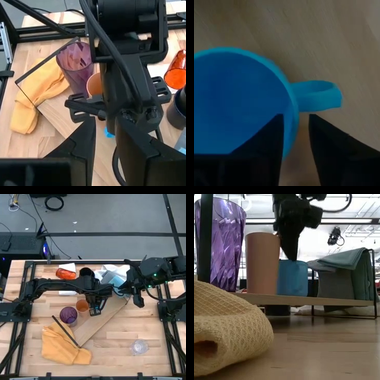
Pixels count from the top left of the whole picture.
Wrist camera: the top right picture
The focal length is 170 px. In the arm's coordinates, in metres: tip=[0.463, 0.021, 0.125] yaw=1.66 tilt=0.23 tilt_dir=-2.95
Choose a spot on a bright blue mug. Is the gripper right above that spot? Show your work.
Bright blue mug: pixel (225, 101)
Going straight down, the gripper lands at: (299, 123)
Error right in the picture ≈ -0.059 m
Error up in the picture ≈ 0.009 m
Picture right, in the arm's axes = (cos(yaw), sin(yaw)) = (cos(1.66), sin(1.66)) = (-0.089, 0.996)
Picture up, in the arm's axes = (-sin(yaw), cos(yaw)) = (-0.996, -0.089)
Move = error right * picture right + error up * picture up = -0.059 * (-0.089, 0.996) + 0.009 * (-0.996, -0.089) = (-0.004, -0.060) m
New position = tip + move = (0.463, 0.021) + (-0.004, -0.060) = (0.459, -0.039) m
Distance to move = sqrt((-0.004)^2 + (-0.060)^2) = 0.060 m
Lined up (within 0.02 m)? 0.060 >= 0.02, so no
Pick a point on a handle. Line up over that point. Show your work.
Handle: pixel (316, 95)
Going straight down, the gripper lands at: (299, 123)
Error right in the picture ≈ 0.011 m
Error up in the picture ≈ 0.018 m
Picture right, in the arm's axes = (cos(yaw), sin(yaw)) = (cos(1.66), sin(1.66)) = (-0.089, 0.996)
Picture up, in the arm's axes = (-sin(yaw), cos(yaw)) = (-0.996, -0.089)
Move = error right * picture right + error up * picture up = 0.011 * (-0.089, 0.996) + 0.018 * (-0.996, -0.089) = (-0.019, 0.009) m
New position = tip + move = (0.463, 0.021) + (-0.019, 0.009) = (0.444, 0.030) m
Distance to move = sqrt((-0.019)^2 + 0.009^2) = 0.021 m
Already lined up (within 0.02 m)? 0.021 >= 0.02, so no
